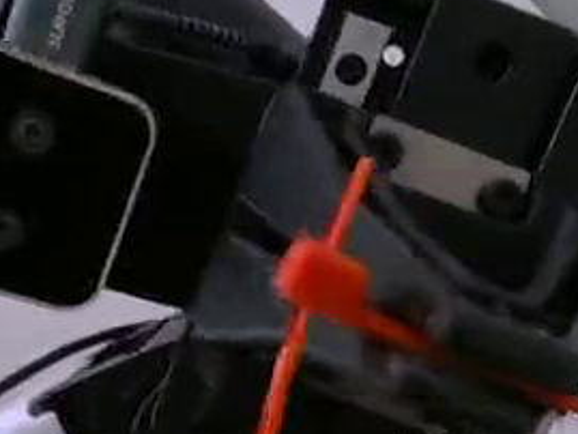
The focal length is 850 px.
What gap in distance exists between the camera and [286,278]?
0.267 feet

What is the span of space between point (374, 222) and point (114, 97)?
0.220 feet

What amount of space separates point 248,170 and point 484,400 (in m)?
0.079

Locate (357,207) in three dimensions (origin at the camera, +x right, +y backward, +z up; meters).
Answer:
(0.008, -0.106, 0.001)

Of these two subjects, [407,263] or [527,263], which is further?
[527,263]

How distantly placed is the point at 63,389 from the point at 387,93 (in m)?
0.134

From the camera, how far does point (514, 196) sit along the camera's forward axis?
14.2 centimetres

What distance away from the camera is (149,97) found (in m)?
0.167

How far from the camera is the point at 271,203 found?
0.132 metres

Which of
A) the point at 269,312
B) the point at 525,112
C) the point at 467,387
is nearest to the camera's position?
the point at 467,387

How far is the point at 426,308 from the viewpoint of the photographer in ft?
0.267

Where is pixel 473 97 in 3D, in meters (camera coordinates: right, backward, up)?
(0.033, -0.156, 0.021)

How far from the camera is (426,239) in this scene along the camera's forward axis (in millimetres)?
104

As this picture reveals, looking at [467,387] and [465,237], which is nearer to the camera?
[467,387]

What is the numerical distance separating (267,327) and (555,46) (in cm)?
7.7

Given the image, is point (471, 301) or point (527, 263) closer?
point (471, 301)

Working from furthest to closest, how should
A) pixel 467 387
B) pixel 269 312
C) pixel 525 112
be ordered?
pixel 525 112
pixel 269 312
pixel 467 387

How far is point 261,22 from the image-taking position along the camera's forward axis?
0.777ft

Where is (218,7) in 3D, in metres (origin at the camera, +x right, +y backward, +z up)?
(-0.019, -0.234, 0.055)

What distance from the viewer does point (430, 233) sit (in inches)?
5.35

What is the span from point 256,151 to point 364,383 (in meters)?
0.069

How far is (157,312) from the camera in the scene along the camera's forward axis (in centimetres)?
78.8

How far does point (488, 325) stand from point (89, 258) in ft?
0.303
